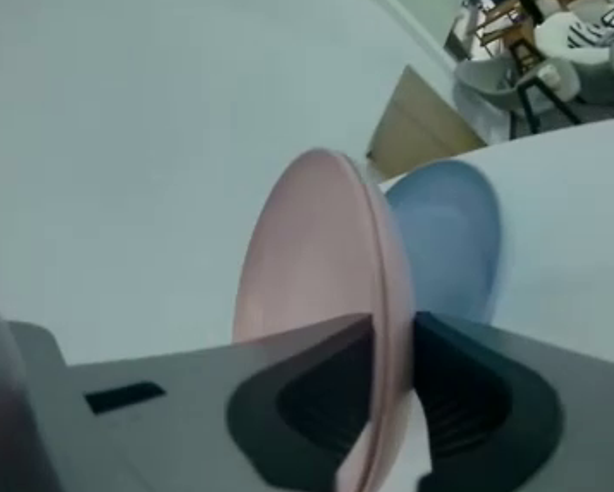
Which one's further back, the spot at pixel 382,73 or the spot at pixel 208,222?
spot at pixel 382,73
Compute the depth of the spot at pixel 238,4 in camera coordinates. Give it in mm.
658
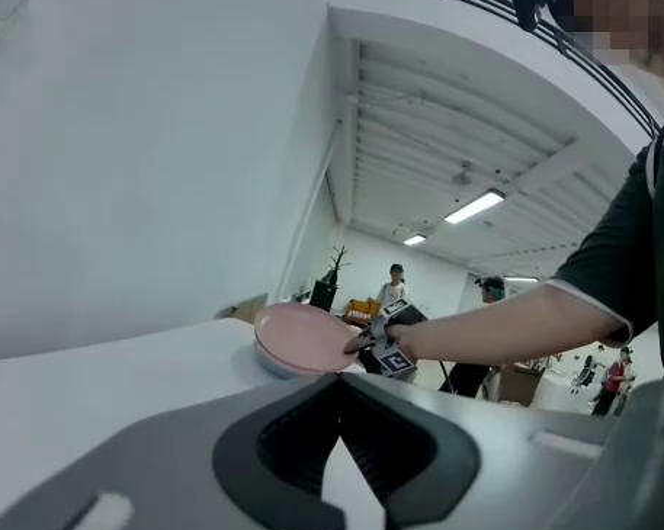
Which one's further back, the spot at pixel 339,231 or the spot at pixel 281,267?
spot at pixel 339,231
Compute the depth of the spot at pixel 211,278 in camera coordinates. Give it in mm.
845
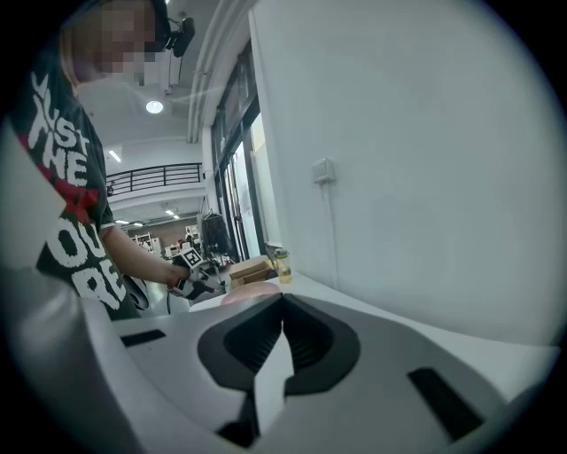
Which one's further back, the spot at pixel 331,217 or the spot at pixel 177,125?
spot at pixel 177,125
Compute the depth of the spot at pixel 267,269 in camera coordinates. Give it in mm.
879
